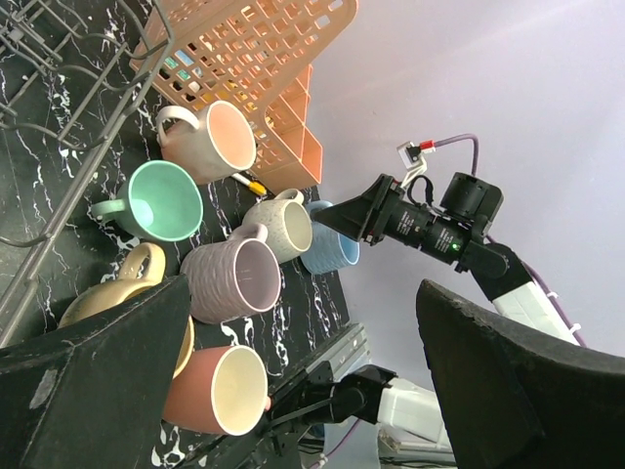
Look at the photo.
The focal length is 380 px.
- Would the gripper's fingertips be short of the lilac mug after a 260 millimeters push forward?
- no
- For avoiding the dish rack near (24, 39), which lateral direction is correct for the gripper?
- right
- In the photo, is the dish rack near (24, 39) right or left of the lilac mug?
- left
